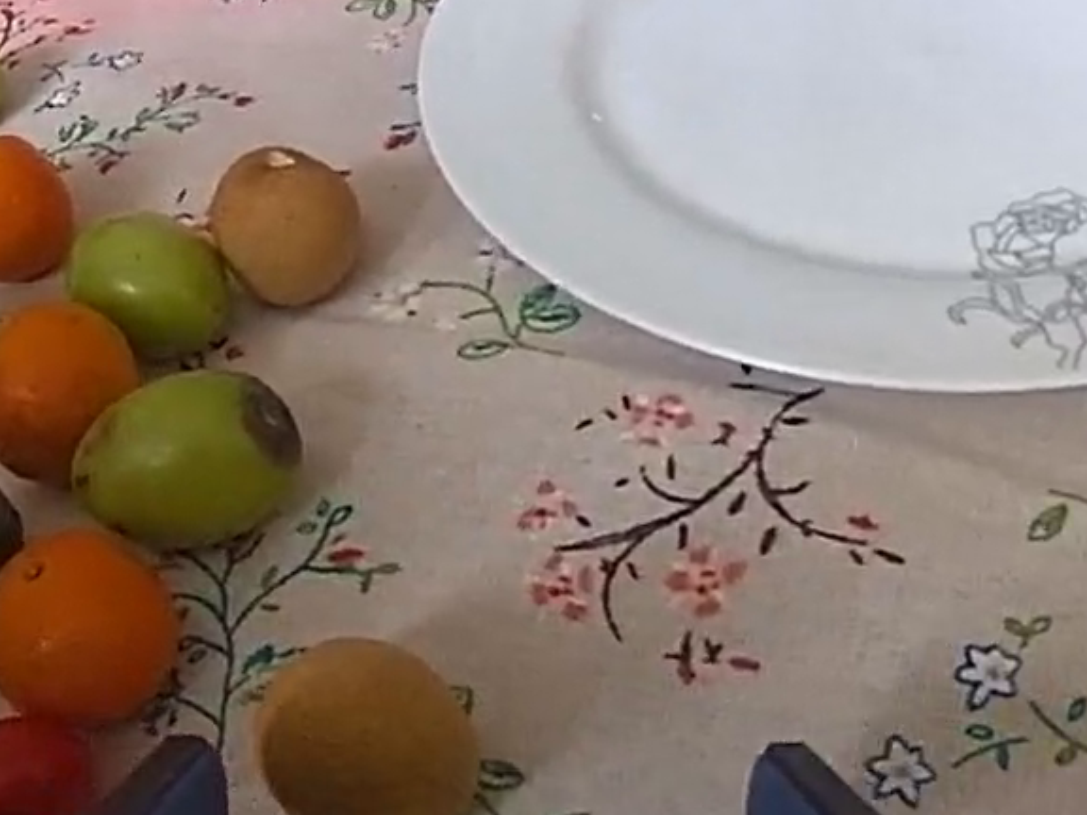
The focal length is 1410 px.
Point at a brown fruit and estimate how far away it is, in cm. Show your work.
Pixel: (365, 738)
Endpoints: (259, 694), (479, 790)
Apparent size = sqrt((479 - 259)^2 + (790 - 694)^2) = 240 px
Physical size: about 3.2 cm
Distance from the camera = focal length * physical size / apparent size = 1410 * 3.2 / 240 = 18.8 cm
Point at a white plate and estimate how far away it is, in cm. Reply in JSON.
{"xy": [918, 78], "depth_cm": 27.5}
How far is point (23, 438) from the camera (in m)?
0.233
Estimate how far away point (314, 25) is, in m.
0.343
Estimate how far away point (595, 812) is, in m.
0.188
